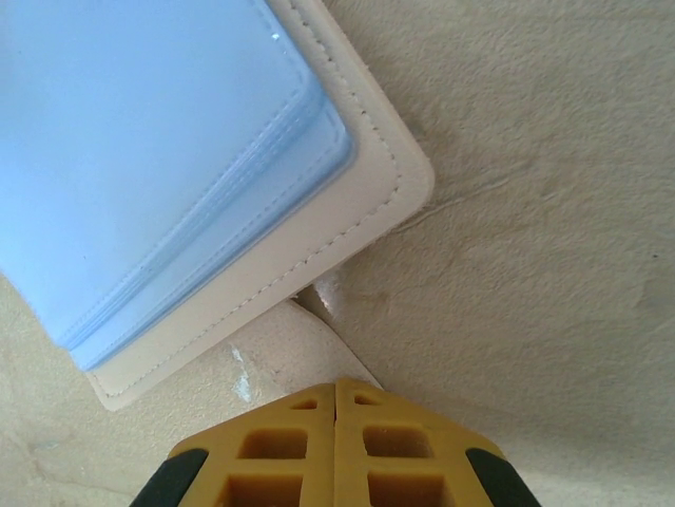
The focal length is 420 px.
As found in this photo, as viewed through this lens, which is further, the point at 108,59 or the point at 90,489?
the point at 90,489

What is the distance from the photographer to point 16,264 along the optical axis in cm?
10.1

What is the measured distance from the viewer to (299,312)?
90mm

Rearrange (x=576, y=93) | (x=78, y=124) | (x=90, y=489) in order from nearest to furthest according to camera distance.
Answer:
(x=576, y=93), (x=78, y=124), (x=90, y=489)

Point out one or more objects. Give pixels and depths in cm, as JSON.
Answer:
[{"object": "beige stitched cover", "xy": [316, 222], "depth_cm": 7.9}]

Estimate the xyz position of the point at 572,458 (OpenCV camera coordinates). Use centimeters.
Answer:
(4.7, 4.1, 8.1)

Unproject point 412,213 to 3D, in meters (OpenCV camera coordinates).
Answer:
(0.014, -0.006, 0.073)

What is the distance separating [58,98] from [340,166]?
6.1cm

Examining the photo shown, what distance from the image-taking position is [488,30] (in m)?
0.06

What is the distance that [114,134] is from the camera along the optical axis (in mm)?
83

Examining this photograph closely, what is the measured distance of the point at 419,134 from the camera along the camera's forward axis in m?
0.07

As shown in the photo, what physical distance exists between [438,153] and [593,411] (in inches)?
2.20

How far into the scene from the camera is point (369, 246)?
0.08 m

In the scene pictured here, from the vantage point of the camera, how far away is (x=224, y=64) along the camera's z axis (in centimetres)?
7.2

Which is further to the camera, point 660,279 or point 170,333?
point 170,333

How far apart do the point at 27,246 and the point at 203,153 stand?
0.06m

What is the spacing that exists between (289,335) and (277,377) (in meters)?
0.01

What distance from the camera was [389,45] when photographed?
67 millimetres
